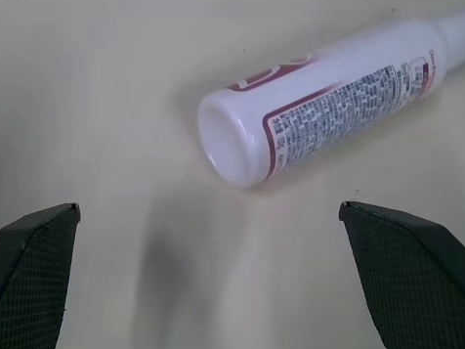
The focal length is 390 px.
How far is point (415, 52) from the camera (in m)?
0.17
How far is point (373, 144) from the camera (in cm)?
18.5
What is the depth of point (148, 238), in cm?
14.8
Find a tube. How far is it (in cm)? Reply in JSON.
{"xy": [327, 102], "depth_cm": 14.9}
